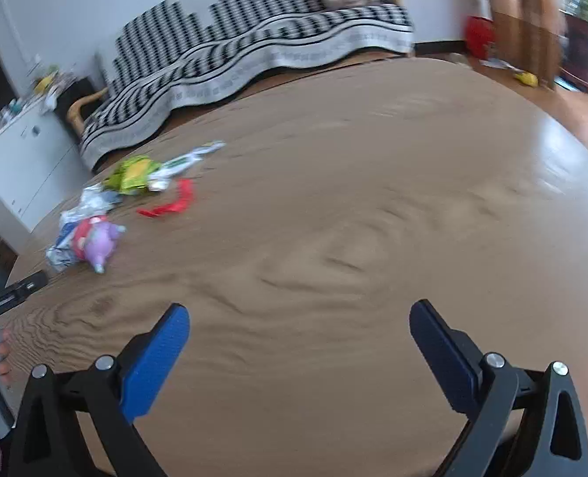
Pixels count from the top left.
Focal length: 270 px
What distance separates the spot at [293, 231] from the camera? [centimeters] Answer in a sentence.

In this image, the depth of the spot at [293, 231] is roughly 21.5 cm.

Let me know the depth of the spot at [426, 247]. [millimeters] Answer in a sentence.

The camera is separated from the spot at [426, 247] by 172 mm.

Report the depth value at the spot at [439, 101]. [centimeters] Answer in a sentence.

The estimated depth of the spot at [439, 101] from the camera is 27.9 cm.

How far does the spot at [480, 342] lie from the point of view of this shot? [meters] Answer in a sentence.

The distance between the lens and the spot at [480, 342] is 0.123 m.

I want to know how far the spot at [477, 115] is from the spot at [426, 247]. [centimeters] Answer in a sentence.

The straight-line distance between the spot at [477, 115] and the spot at [426, 247] is 21.2 cm.

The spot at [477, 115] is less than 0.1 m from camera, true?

no

